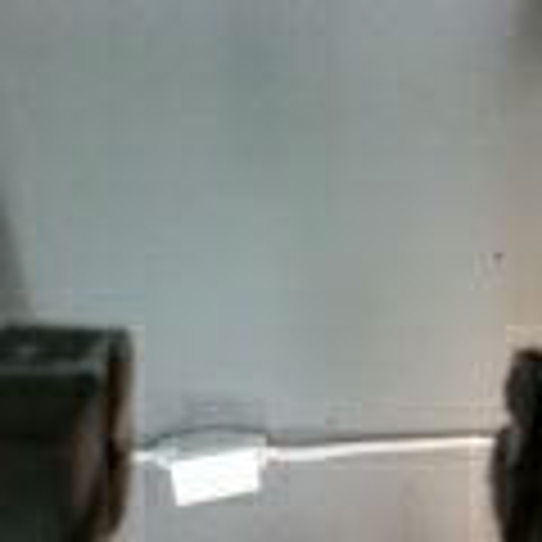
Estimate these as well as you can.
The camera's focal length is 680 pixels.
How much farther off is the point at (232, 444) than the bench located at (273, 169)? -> 0.059 m, approximately.
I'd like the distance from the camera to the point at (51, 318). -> It's roughly 0.332 m from the lens.
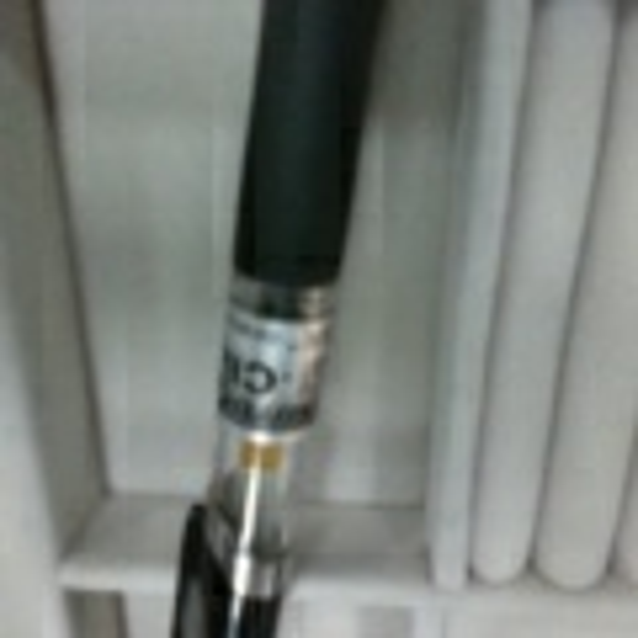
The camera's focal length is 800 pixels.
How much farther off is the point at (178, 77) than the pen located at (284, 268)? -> 0.021 m, approximately.
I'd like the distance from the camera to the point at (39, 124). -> It's roughly 0.101 m from the lens.
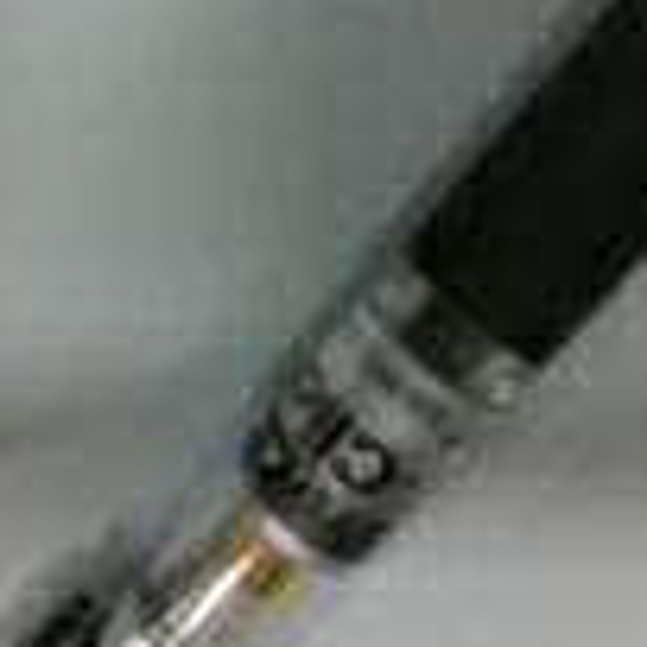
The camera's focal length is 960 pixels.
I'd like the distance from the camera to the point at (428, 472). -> It's roughly 0.062 m from the lens.
